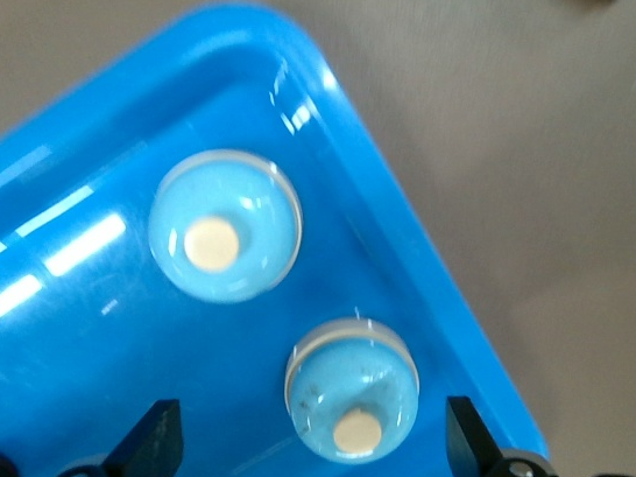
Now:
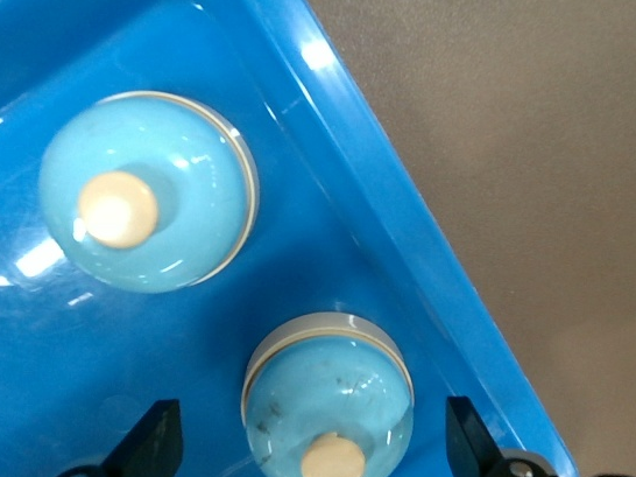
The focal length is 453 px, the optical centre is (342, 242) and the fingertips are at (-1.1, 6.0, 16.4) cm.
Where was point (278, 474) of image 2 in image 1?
[315, 441]
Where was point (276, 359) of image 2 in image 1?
[314, 353]
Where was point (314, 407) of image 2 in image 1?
[343, 390]
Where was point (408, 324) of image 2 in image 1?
[414, 328]
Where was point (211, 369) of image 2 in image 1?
[262, 361]
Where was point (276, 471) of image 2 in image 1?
[313, 439]
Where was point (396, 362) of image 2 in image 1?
[405, 357]
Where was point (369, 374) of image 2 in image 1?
[385, 366]
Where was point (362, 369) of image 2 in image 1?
[380, 361]
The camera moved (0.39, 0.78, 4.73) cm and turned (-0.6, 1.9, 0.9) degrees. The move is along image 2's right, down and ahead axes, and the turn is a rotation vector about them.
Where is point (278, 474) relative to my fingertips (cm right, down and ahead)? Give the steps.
Match in image 1: (315, 441)
Lens distortion: small
Without the rotation = (315, 441) rotated by (0.6, -1.9, -0.9) degrees = (303, 436)
Parallax in y = 436 - 474 = -38 px
Pixels from centre = 436 - 242 = 194 px
Depth = (focal length × move down - pixels from centre × move ahead) / parallax = (453 × 0.78 - 194 × 4.73) / (-38) = (353.34 - 917.62) / (-38) = -564.28 / (-38) = 14.8 cm
Right of the camera = (x - centre x) × depth / focal length = (278 - 342) × 14.8 / 453 = -2.1 cm
Down from the camera = (y - centre y) × depth / focal length = (474 - 242) × 14.8 / 453 = 7.6 cm
Offset = (right, down, depth) - fingertips = (-2.1, 7.6, 14.8) - (-1.1, 6.0, 16.4) = (-1.0, 1.6, -1.6) cm
Is that point where the fingertips would close? maybe
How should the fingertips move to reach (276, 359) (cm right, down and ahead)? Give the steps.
Match in image 1: (314, 353)
Lens distortion: small
Without the rotation = (314, 353) rotated by (0.6, -1.9, -0.9) degrees = (301, 349)
Parallax in x = 301 - 276 = 25 px
Pixels from centre = 301 - 342 = -41 px
Depth = (focal length × move right - pixels from centre × move ahead) / parallax = (453 × 0.39 - (-41) × 4.73) / 25 = (176.67 - (-193.93)) / 25 = 370.6 / 25 = 14.8 cm
Right of the camera = (x - centre x) × depth / focal length = (276 - 342) × 14.8 / 453 = -2.2 cm
Down from the camera = (y - centre y) × depth / focal length = (359 - 242) × 14.8 / 453 = 3.8 cm
Offset = (right, down, depth) - fingertips = (-2.2, 3.8, 14.8) - (-1.1, 6.0, 16.4) = (-1.1, -2.2, -1.6) cm
Is that point where the fingertips would close? no
